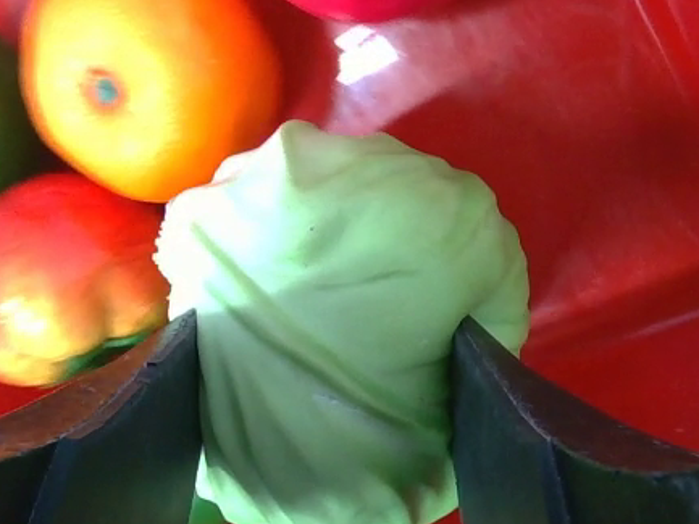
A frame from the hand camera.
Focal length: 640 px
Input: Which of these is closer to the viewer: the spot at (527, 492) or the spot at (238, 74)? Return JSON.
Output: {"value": "spot at (527, 492)"}
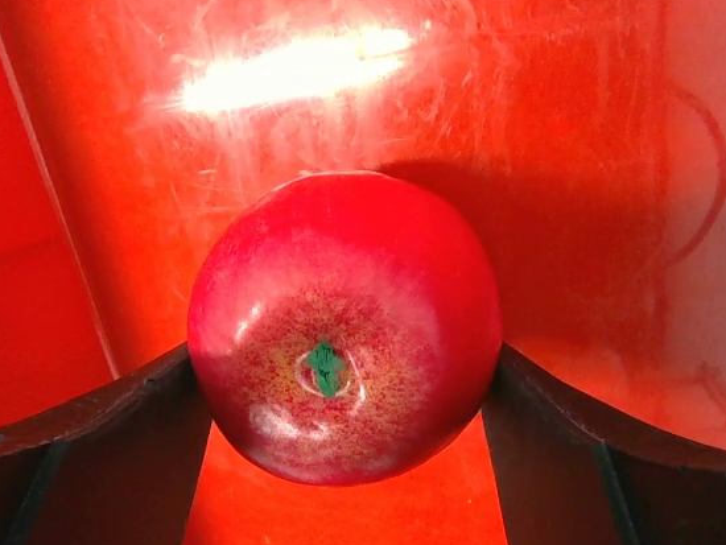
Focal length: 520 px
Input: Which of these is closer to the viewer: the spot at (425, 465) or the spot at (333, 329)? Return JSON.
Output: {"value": "spot at (333, 329)"}
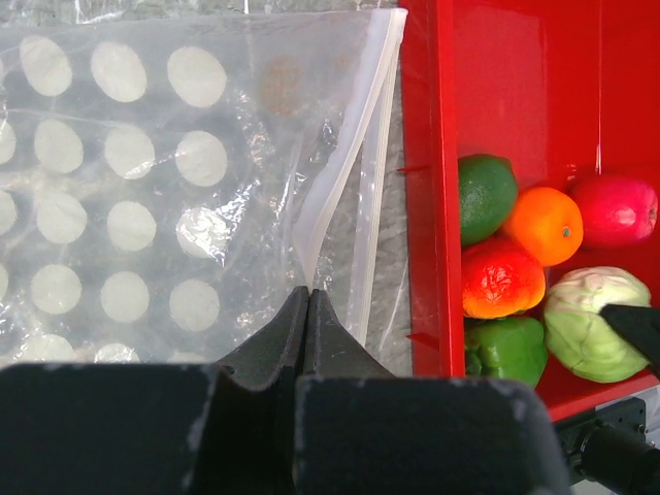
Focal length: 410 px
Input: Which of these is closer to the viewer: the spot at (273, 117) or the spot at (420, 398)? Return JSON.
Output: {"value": "spot at (420, 398)"}
